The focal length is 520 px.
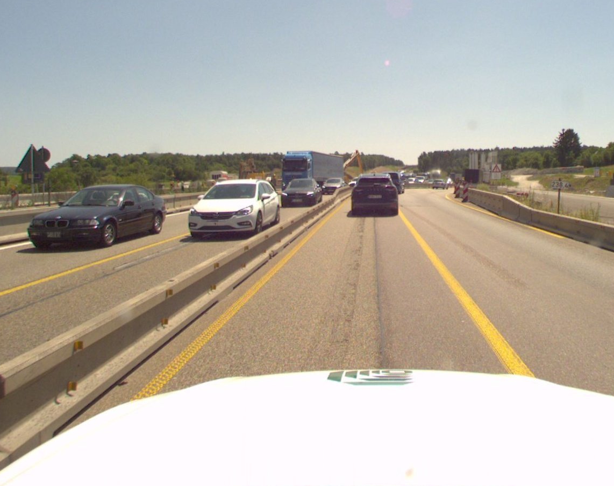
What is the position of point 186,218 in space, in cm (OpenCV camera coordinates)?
(-452, -102, 2085)

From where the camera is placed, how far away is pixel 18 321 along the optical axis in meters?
6.27

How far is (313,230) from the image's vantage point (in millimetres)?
14729

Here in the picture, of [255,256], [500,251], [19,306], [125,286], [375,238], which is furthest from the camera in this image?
[375,238]

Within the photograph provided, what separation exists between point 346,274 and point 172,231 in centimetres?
887

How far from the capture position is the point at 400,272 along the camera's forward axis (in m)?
8.15

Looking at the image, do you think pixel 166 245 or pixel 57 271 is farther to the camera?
pixel 166 245

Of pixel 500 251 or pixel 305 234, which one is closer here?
pixel 500 251

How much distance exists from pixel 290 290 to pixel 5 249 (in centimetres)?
873

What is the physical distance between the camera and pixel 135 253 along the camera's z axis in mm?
11438

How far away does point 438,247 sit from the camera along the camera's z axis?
35.0 feet

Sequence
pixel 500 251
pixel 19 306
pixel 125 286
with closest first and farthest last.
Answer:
pixel 19 306
pixel 125 286
pixel 500 251

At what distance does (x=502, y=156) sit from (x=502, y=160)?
48 centimetres

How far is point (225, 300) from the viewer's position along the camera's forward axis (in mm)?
6757

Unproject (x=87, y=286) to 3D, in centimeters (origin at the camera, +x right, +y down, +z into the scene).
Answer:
(-310, 57, 808)

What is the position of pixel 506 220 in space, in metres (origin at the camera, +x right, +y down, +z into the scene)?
(6.95, -0.74, 17.37)

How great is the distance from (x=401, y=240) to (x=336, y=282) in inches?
189

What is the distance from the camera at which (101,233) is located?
1246 centimetres

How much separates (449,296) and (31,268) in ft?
24.5

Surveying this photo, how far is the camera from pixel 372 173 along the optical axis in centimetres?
1997

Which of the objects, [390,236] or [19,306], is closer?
[19,306]

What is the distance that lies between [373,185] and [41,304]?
519 inches

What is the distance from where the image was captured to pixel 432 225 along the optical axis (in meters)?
15.4
